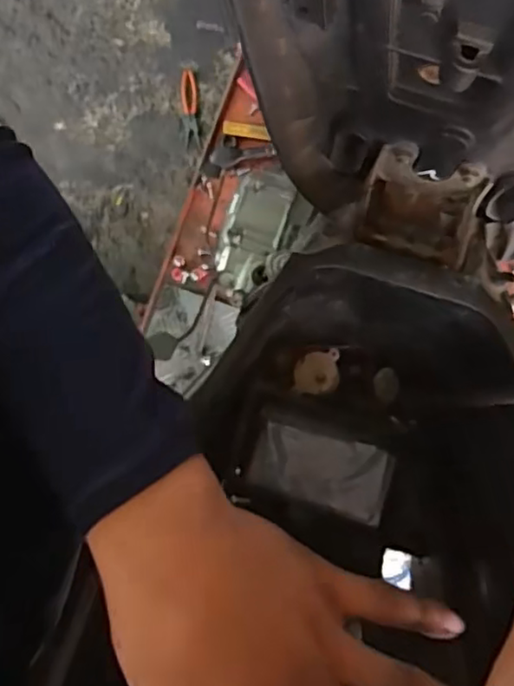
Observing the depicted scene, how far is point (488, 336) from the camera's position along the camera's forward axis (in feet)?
1.179

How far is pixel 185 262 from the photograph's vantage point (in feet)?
3.398

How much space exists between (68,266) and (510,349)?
0.776 ft

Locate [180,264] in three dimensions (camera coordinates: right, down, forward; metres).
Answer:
(-0.128, -0.143, 1.036)

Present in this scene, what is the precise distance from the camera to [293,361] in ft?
1.544

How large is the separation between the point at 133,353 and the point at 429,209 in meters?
0.207

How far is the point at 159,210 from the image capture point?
1.478 m

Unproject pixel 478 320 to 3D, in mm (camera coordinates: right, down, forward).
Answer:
(122, -18, 352)

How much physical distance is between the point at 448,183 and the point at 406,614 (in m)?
0.226

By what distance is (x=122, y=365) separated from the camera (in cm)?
32.7

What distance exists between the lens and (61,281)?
31.1cm

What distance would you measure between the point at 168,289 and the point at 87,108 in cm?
72.6

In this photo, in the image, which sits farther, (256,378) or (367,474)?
(367,474)

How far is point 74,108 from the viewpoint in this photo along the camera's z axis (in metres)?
1.498

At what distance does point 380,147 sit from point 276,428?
9.03 inches

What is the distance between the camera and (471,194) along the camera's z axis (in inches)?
14.54

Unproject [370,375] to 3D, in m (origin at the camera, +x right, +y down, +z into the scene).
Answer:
(0.081, 0.015, 0.466)

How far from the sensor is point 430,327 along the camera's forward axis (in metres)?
0.394

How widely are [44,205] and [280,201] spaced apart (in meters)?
0.382
